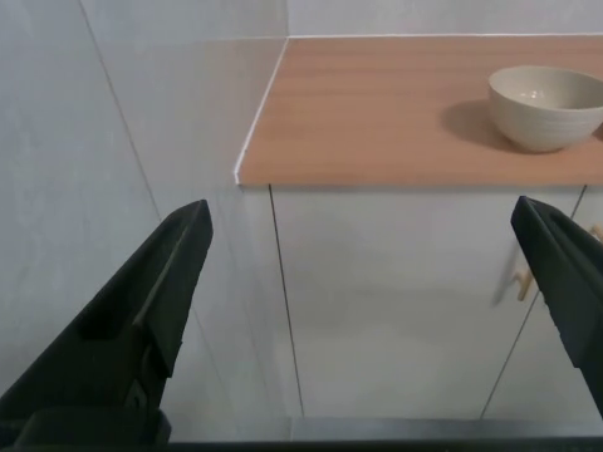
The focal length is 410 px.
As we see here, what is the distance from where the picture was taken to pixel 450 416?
3.087ft

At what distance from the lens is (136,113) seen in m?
0.274

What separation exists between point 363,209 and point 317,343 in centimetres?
33.6

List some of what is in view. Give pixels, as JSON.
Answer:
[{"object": "bowl", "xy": [552, 103]}]

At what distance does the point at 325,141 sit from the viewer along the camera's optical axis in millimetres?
531

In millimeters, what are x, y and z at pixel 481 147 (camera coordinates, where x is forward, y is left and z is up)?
(497, -227, 99)

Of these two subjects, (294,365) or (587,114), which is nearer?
(587,114)

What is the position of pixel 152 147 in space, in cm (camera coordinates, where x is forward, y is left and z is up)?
(29.6, 10.4, 5.5)

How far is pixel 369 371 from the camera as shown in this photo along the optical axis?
31.80 inches

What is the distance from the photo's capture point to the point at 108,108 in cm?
24.5

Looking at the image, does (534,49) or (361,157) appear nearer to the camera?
(361,157)

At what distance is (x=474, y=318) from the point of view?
66.6 cm

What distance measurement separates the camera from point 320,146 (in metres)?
0.519

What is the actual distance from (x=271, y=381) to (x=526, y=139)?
22.44 inches

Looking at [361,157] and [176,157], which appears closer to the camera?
[176,157]

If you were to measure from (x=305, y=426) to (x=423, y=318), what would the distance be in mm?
492

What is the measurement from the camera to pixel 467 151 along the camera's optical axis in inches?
19.43

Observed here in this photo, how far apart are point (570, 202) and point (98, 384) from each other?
0.566m
